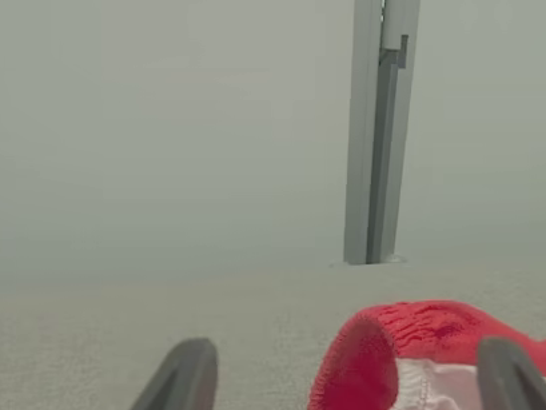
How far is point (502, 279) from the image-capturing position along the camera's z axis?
45.7 centimetres

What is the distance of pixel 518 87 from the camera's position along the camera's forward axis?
764 millimetres

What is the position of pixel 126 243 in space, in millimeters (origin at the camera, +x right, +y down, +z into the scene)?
(-159, 45, 745)

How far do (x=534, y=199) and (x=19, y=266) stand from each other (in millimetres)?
611

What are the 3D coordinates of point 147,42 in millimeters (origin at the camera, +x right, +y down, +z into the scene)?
(-119, -155, 687)

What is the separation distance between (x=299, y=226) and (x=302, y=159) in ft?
0.257

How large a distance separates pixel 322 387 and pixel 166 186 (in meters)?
0.539

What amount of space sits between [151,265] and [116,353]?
40.0cm

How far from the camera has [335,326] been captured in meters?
0.379

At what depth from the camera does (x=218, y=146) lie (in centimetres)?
72.9

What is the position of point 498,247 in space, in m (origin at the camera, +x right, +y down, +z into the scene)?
(0.292, 0.054, 0.825)

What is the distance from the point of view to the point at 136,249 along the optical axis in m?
0.749

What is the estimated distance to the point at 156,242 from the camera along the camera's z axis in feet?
2.463

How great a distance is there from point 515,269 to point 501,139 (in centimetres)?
33.7

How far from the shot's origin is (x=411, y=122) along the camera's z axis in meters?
0.760

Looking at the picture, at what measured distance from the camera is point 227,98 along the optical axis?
71.6cm

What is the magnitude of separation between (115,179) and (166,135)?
0.233 feet

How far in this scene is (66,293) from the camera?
44.5cm
